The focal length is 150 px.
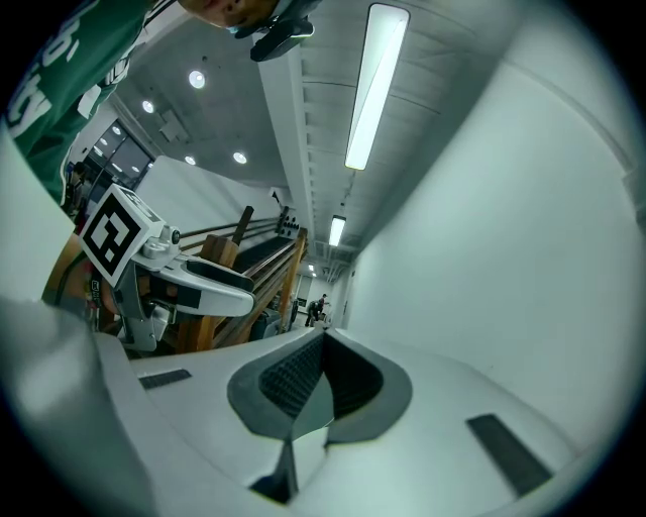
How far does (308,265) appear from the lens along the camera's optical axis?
394.7 centimetres

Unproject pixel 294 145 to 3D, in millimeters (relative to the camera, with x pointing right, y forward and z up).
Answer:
(-290, 1264, 1056)

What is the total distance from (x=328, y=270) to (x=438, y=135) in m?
3.438

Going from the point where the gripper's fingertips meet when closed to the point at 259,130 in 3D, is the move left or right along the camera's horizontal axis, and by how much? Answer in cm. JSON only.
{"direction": "left", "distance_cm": 84.7}

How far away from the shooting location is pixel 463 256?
54.7cm

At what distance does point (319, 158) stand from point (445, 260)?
1600mm

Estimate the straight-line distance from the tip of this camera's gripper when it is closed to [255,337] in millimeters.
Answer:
2218

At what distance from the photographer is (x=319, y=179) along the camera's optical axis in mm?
1897

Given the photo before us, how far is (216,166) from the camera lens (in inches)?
90.56

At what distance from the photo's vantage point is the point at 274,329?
2096mm

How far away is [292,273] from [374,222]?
1.713 meters

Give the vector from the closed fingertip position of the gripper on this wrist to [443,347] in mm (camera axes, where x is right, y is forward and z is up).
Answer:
(542, 413, -360)

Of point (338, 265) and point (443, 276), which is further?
point (338, 265)

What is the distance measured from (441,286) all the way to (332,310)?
345.1 centimetres

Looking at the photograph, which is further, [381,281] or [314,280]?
[314,280]

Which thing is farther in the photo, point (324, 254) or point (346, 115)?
point (324, 254)

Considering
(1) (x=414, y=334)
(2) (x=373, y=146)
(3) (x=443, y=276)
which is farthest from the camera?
(2) (x=373, y=146)

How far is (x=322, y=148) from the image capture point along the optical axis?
1.432 meters

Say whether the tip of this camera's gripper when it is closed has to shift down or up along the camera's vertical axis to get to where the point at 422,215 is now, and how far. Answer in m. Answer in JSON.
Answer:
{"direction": "up", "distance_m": 0.352}

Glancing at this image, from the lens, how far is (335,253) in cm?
381.0

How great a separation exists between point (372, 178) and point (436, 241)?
3.967 feet

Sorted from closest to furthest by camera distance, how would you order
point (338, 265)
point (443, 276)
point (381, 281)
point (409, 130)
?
point (443, 276)
point (409, 130)
point (381, 281)
point (338, 265)

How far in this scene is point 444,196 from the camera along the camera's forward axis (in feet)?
2.431

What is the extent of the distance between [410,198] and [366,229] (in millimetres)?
1632

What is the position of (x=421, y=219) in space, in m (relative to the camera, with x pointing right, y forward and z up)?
(0.720, 1.007, 0.270)

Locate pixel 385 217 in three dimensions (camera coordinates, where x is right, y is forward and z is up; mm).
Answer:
(825, 1962, 522)

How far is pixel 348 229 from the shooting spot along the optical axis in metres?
3.056
